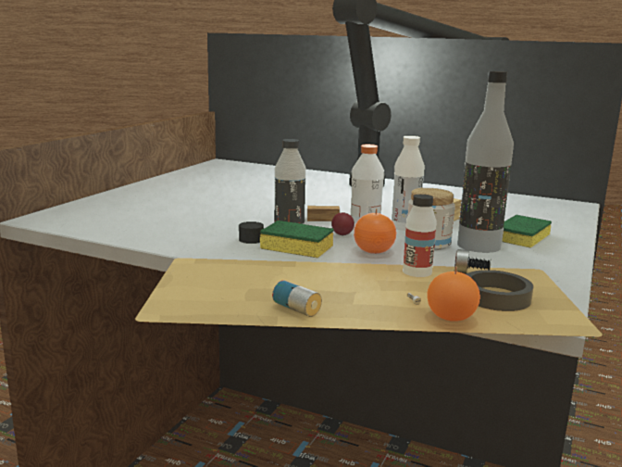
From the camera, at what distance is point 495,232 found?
43.37 inches

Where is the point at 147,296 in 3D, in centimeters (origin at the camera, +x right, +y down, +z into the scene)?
(-42.3, 16.2, 165.5)

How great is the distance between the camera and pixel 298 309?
0.835 meters

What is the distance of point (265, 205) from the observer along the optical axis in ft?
4.509

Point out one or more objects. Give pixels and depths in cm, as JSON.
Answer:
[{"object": "bottle", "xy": [290, 184], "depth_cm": 115.8}, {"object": "block", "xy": [322, 212], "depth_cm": 126.2}]

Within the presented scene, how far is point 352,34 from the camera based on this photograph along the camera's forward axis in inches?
55.52

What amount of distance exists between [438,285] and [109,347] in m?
0.998

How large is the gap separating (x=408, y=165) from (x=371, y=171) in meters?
0.074

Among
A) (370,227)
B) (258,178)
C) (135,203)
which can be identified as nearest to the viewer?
(370,227)

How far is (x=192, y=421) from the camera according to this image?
1.889m

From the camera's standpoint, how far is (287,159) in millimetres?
1154

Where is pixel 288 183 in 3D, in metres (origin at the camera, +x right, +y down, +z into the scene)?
(-0.041, -0.091, 1.157)

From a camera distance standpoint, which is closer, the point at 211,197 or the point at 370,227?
the point at 370,227

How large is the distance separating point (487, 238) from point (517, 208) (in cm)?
34.6

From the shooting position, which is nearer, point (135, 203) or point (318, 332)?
point (135, 203)

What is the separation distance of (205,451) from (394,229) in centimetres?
100.8

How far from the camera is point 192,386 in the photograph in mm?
1922

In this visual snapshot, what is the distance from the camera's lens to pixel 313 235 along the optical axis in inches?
41.98
